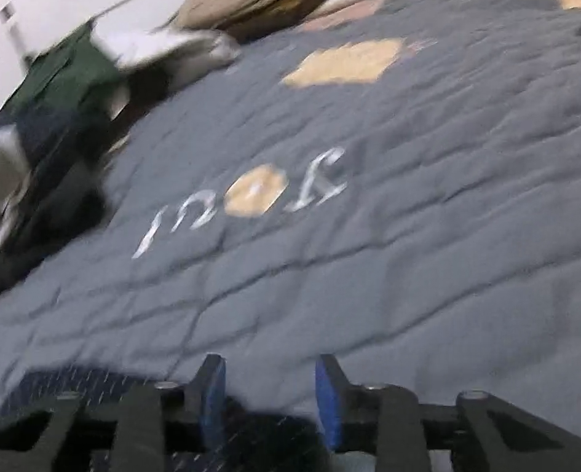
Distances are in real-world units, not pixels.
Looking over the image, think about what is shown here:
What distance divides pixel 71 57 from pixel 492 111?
35.60 inches

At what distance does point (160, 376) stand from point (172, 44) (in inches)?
34.81

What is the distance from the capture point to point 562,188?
0.26 meters

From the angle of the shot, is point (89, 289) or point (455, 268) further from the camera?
point (89, 289)

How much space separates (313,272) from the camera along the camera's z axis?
0.30 m

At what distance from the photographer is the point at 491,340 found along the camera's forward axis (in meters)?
0.20

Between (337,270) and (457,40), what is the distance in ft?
1.59

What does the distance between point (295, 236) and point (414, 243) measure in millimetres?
94

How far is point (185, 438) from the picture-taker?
9.0 centimetres

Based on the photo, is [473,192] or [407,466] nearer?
[407,466]

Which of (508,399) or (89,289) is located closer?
(508,399)

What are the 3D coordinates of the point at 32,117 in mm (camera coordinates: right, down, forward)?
(-357, -171, 553)

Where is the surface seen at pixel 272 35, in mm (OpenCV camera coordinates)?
(-44, -540, 1153)

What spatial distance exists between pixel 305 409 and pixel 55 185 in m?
0.45

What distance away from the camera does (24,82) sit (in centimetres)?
90.5

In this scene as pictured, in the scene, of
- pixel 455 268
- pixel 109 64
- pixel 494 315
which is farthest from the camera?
pixel 109 64

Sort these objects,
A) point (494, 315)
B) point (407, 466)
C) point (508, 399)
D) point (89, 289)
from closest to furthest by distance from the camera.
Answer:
point (407, 466)
point (508, 399)
point (494, 315)
point (89, 289)

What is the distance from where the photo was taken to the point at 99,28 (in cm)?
155.0

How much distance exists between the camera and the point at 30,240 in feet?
1.54

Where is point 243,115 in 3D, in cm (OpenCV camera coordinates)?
(-6.6, -17.3, 63.9)

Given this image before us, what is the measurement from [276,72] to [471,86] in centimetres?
43.3

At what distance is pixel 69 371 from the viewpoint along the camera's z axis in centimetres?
22.0

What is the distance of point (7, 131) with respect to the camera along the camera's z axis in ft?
1.61
